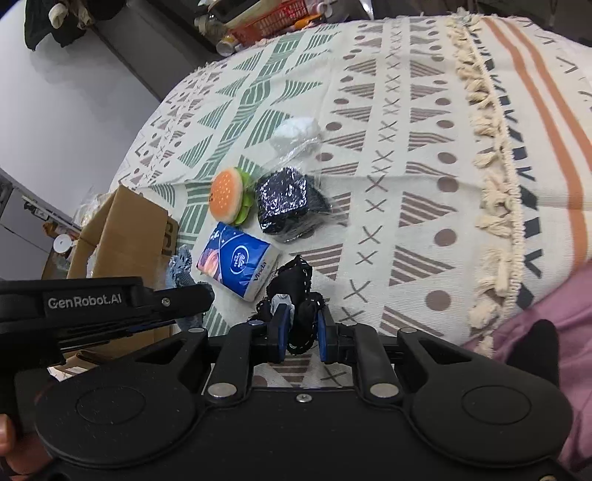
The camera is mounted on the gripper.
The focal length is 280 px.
How far does the cream tassel fringe at (492, 173) lie from the point of view of this shot? 192 millimeters
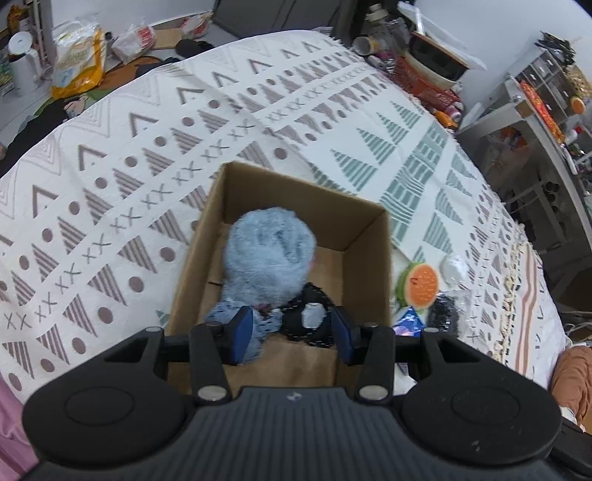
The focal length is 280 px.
How far does the patterned cloth at (111, 177) lie from the point of view of this shot? 270 millimeters
